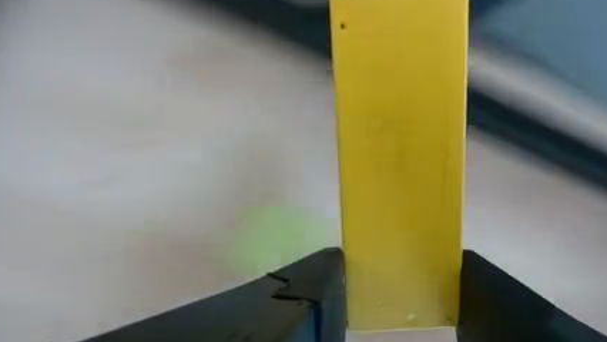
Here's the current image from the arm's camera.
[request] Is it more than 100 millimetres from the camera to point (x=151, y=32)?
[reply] yes
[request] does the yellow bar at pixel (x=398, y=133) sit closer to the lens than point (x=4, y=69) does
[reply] yes
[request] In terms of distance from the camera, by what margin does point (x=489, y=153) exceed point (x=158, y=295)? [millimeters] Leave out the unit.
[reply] 31
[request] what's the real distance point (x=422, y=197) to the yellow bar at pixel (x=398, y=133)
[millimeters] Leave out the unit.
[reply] 14
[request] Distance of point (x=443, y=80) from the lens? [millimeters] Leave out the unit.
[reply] 85
